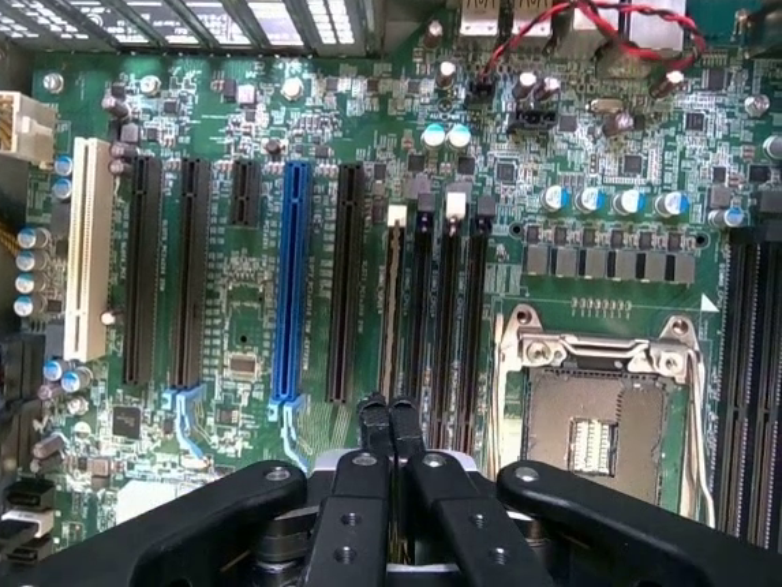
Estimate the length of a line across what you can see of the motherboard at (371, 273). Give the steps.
True size ~ 27.1 cm
Endpoints: (19, 288), (728, 258)
Size in the image = sqrt((728 - 19)**2 + (288 - 258)**2) = 710 px
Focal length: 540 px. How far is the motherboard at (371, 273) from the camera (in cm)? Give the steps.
Depth = focal length * true size / size in the image = 540 * 27.1 / 710 = 20.6 cm
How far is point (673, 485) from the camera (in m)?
0.196
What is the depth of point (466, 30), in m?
0.187
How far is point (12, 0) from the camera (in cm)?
17.5
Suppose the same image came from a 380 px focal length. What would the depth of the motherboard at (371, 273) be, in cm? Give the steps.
Depth = focal length * true size / size in the image = 380 * 27.1 / 710 = 14.5 cm
